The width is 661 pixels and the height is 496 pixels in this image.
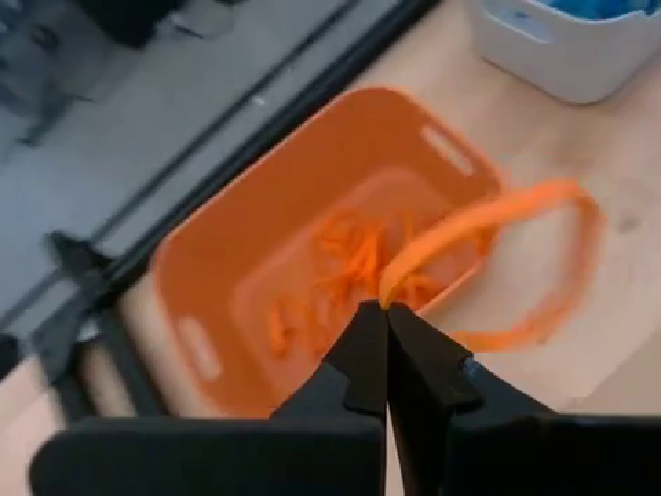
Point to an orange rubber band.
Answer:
(504,210)

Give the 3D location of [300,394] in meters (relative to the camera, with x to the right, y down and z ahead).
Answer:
(-0.004, 0.021, 0.064)

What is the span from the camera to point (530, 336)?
0.271 m

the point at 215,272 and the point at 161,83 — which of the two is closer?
the point at 215,272

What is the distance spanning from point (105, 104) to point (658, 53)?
89.36 inches

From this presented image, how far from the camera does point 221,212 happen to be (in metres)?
0.307

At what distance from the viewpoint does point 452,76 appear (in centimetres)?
37.2

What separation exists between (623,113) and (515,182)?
0.088 meters

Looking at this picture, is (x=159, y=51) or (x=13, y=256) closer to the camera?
(x=13, y=256)

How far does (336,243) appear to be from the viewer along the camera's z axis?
0.340 meters

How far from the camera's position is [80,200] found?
74.27 inches

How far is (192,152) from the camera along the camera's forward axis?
1.743 m

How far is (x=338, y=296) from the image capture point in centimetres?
32.3

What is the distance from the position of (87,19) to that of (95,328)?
2.728 m

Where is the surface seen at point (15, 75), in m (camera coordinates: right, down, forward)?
(-1.768, -0.971, 2.520)

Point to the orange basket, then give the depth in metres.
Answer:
(212,277), 0.331 metres

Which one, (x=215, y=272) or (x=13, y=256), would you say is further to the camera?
(x=13, y=256)

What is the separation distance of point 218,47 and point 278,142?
5.867 ft

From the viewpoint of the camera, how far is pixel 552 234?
0.954 feet
